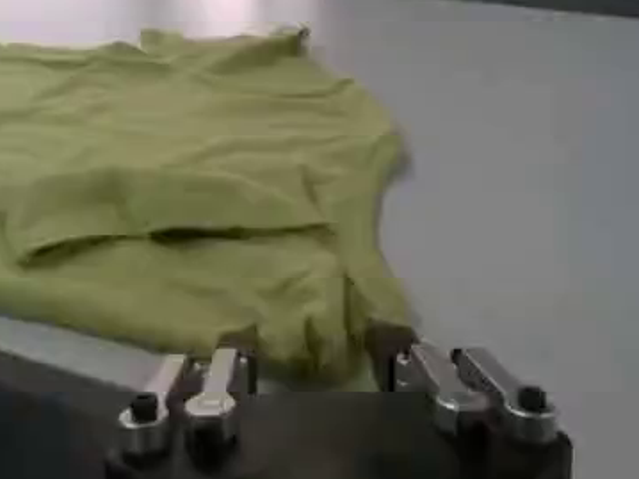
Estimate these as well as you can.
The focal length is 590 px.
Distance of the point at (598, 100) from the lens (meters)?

Its depth is about 0.452 m.

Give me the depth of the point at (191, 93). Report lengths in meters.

I'd say 0.432 m.

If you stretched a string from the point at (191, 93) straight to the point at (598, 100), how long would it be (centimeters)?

Looks like 31.0 cm.

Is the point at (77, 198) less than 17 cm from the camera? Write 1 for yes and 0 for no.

0

